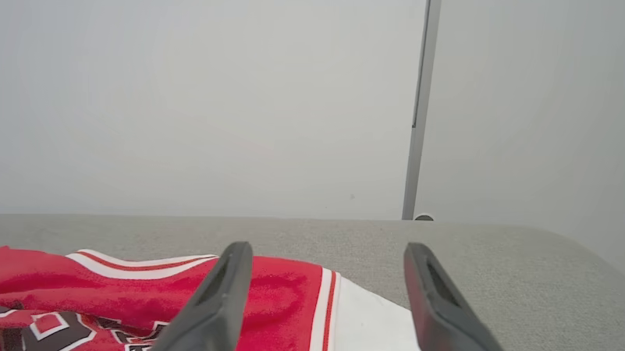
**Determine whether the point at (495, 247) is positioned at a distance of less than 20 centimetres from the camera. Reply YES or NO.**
NO.

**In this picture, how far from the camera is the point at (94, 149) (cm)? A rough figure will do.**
71 centimetres.

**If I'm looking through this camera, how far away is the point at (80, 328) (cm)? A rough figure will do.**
22 centimetres.

